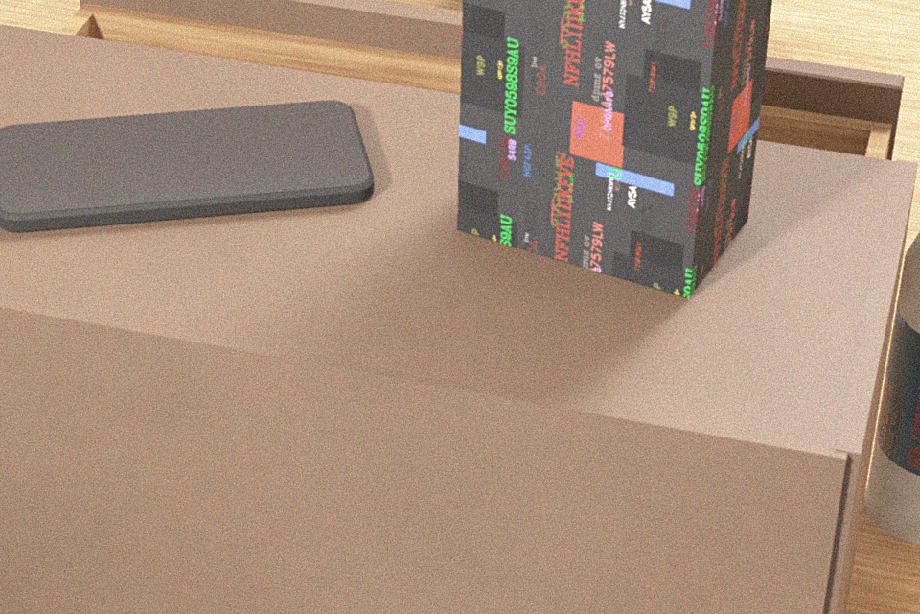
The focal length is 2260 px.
Question: Point (355, 414) or point (201, 78), farther from camera?
Answer: Point (201, 78).

Question: Depth reading at the phone at (181, 165) (inches)?
Answer: Around 34.3 inches.

Question: I'm checking: point (658, 465) further than 70 inches from the camera?
Answer: No.

